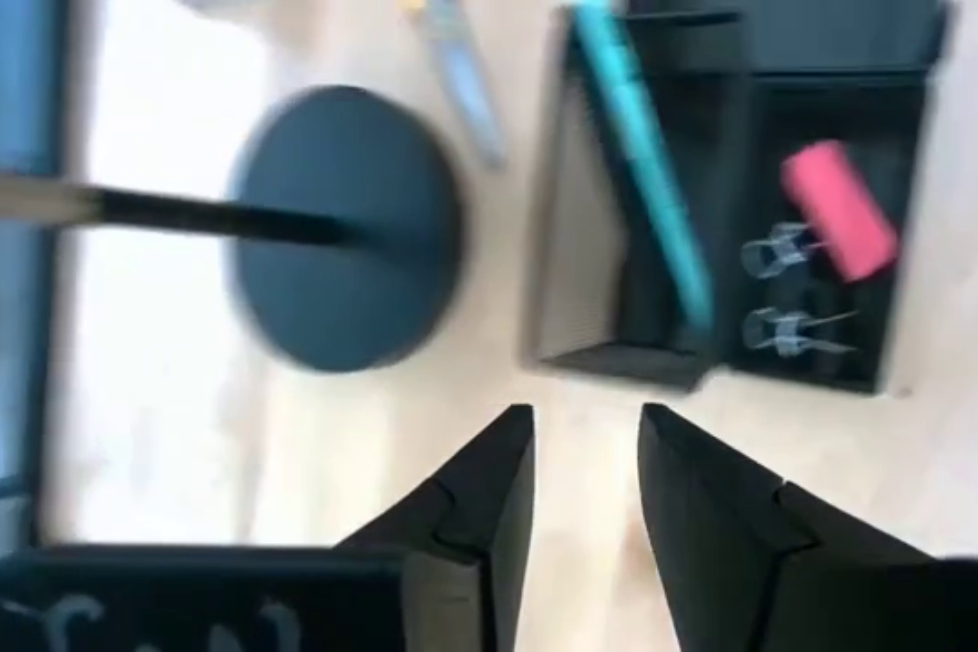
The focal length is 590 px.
Q1. To line up with the pink eraser at column 837, row 207, should the gripper slide right or left?
A1. right

Q2. is the pink eraser at column 837, row 207 left or right of the green pencil at column 645, row 163 in this picture?
A2. right

